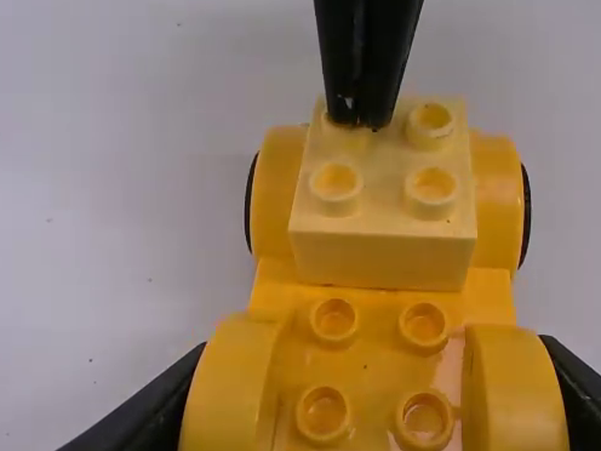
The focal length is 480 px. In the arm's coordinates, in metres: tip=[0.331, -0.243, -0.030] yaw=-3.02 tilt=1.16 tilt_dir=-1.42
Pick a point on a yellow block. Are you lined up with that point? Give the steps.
Yellow block: pixel (383, 209)
Going straight down, the gripper lands at: (373, 366)
Offset right in the picture ≈ 0.004 m
Offset up in the picture ≈ 0.018 m
Picture right, in the arm's axes = (cos(yaw), sin(yaw)) = (cos(-3.02), sin(-3.02)) = (-0.993, -0.121)
Picture up, in the arm's axes = (-sin(yaw), cos(yaw)) = (0.121, -0.993)
Move = offset right · picture right + offset up · picture up = 0.004 · (-0.993, -0.121) + 0.018 · (0.121, -0.993) = (-0.002, -0.018) m
New position = tip + move = (0.331, -0.243) + (-0.002, -0.018) = (0.329, -0.261) m
Distance to move = √((-0.002)² + (-0.018)²) = 0.018 m
Lined up (within 0.02 m)? 0.018 < 0.02, so yes
